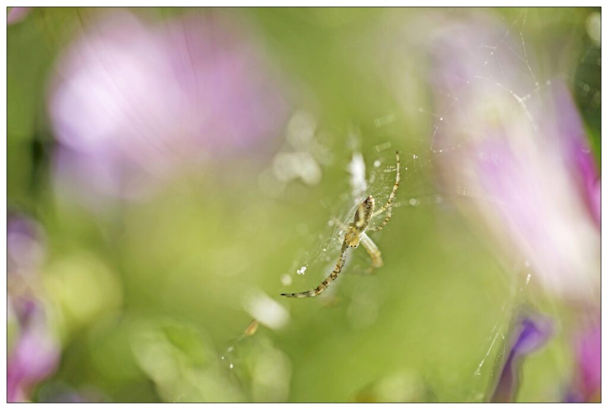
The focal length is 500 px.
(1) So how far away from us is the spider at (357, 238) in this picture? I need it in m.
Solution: I'd estimate 0.077 metres.
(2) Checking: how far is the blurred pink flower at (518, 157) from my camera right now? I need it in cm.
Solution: Estimated at 8.6 centimetres.
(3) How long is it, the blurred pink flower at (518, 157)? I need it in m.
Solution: around 0.054 metres
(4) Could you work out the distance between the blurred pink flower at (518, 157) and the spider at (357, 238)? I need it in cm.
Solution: Somewhere around 3.3 centimetres.
